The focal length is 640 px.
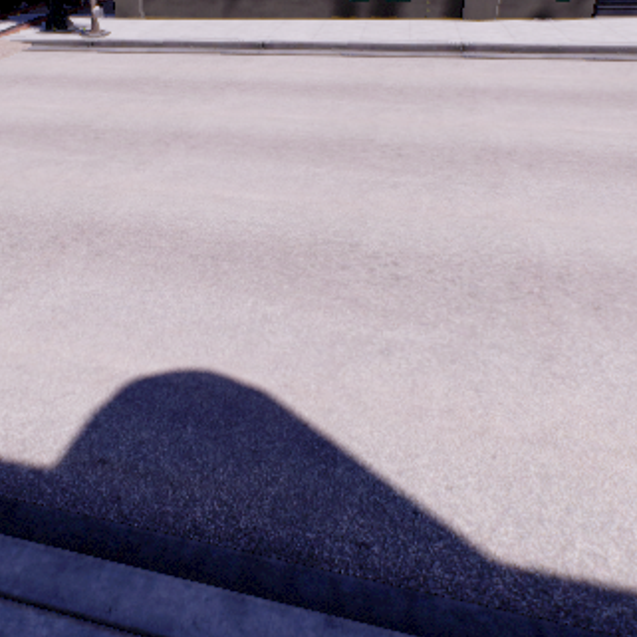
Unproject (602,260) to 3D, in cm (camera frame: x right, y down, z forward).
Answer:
(285, -66, 728)

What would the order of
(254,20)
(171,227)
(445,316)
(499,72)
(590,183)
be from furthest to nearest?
(254,20) → (499,72) → (590,183) → (171,227) → (445,316)

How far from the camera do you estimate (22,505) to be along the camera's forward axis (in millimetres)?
3917

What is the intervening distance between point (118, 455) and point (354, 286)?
303cm

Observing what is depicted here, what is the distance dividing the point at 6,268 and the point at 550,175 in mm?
7244

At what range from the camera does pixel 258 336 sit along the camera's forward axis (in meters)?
5.73

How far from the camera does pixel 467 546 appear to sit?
4.16 m

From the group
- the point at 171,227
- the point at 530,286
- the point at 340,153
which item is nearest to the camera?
the point at 530,286

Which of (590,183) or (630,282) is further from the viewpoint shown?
(590,183)

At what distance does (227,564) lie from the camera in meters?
3.77

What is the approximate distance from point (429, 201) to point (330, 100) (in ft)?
16.5

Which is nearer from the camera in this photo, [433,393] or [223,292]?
[433,393]

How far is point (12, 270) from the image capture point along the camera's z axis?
6.38 meters

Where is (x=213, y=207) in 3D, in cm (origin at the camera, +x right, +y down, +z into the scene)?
(-138, -145, 797)

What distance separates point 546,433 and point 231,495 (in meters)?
2.31

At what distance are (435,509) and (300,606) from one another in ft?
3.77

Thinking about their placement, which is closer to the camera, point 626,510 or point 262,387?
point 626,510

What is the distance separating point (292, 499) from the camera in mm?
4297

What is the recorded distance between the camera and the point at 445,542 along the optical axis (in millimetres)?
4164

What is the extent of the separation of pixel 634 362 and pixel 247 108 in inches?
331

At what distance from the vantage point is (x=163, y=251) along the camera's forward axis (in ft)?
22.8

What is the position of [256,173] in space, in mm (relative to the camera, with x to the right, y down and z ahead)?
(-921, -2117, 9005)

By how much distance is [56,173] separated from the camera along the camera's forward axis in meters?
8.74
